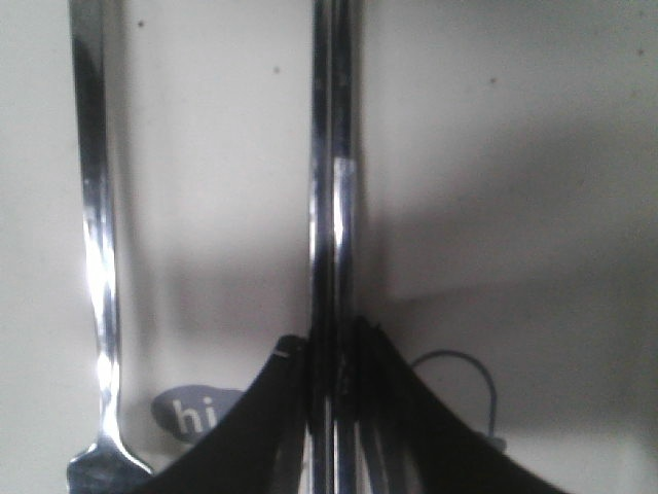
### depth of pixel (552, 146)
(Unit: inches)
About 4.3 inches.

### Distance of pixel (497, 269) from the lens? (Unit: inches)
About 4.6 inches.

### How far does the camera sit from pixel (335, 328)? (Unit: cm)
About 12.0 centimeters.

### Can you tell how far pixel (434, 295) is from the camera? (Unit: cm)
About 12.0 centimeters.

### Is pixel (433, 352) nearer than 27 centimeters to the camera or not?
Yes.

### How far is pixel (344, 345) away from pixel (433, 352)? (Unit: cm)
About 2.2 centimeters.

